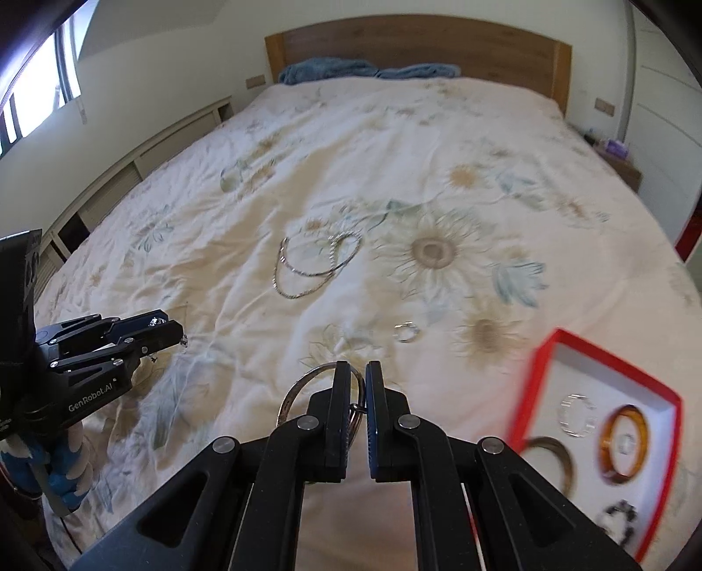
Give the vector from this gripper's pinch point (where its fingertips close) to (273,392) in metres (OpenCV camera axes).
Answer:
(-0.072, 0.041, 0.082)

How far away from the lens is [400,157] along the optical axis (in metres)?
0.443

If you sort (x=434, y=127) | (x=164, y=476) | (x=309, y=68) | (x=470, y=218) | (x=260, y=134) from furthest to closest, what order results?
(x=309, y=68) → (x=260, y=134) → (x=434, y=127) → (x=470, y=218) → (x=164, y=476)

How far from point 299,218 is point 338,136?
30.6 cm

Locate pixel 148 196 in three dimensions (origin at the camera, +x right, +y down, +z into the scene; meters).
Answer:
(-0.598, -0.294, 0.565)

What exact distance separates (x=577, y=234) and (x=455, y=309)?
0.796 ft

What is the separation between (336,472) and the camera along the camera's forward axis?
67 mm

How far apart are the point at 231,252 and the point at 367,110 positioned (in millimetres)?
671

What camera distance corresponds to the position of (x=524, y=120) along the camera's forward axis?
2.232ft

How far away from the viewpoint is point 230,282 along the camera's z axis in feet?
0.973

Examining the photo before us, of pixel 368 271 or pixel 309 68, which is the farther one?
pixel 309 68

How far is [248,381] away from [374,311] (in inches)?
5.14

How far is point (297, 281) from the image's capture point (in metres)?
0.288

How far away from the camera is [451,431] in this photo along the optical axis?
6.93 inches

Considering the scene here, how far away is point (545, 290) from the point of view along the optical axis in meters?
0.231

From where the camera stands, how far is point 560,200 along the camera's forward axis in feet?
1.095

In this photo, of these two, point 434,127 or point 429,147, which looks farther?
point 434,127

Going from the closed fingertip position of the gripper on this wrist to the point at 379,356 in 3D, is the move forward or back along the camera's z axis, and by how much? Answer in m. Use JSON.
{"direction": "forward", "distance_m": 0.092}

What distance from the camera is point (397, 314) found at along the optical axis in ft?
0.797

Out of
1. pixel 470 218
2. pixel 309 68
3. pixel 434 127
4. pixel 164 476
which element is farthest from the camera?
pixel 309 68

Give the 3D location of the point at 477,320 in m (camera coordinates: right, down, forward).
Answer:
(0.107, 0.019, 0.226)

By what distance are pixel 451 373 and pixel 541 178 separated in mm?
433

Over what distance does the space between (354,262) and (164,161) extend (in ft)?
5.613

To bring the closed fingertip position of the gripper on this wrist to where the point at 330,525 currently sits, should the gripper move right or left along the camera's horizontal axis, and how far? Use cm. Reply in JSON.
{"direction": "left", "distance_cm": 2.0}

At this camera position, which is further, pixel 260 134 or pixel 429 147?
pixel 260 134

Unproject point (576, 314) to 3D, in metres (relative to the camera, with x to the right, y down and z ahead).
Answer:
(0.224, 0.015, 0.209)

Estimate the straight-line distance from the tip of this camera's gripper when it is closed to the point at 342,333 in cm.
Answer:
11.0
